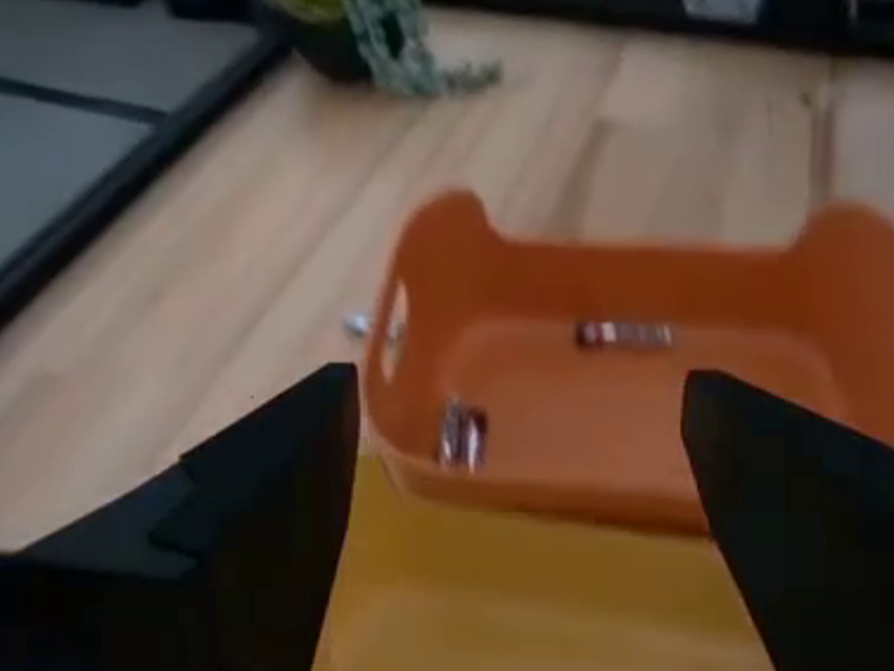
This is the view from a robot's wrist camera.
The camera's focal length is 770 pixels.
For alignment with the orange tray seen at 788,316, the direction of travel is right.
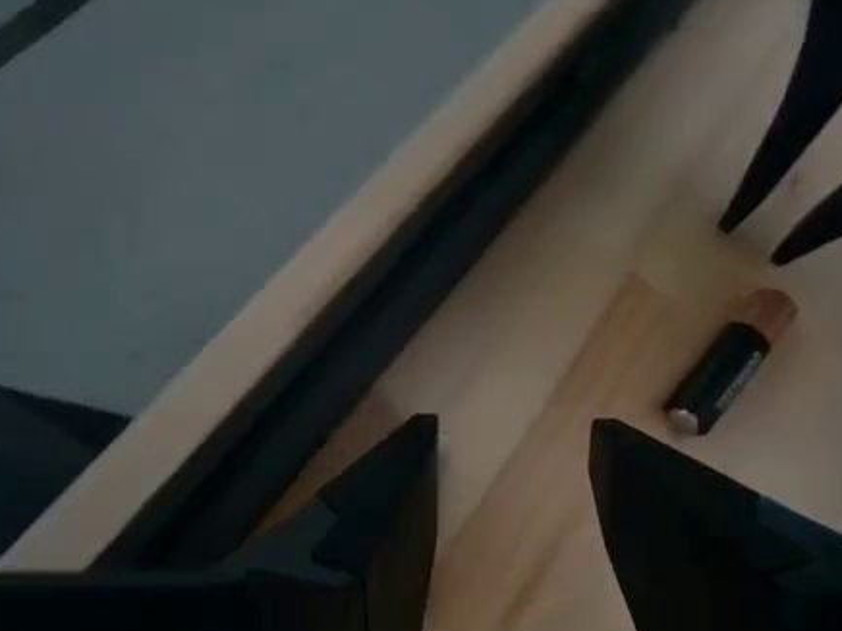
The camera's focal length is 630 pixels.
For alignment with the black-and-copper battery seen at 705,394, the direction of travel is right.
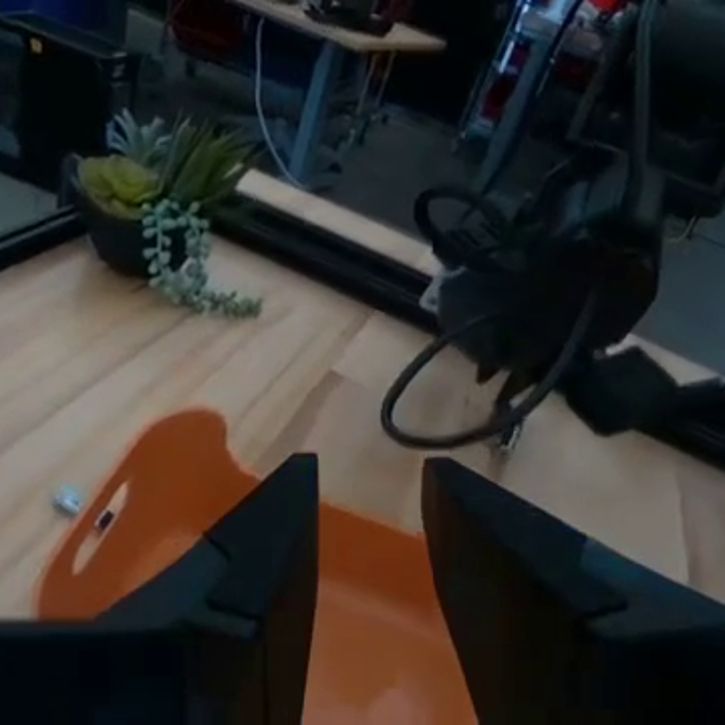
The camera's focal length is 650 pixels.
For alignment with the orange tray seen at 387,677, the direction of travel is right.
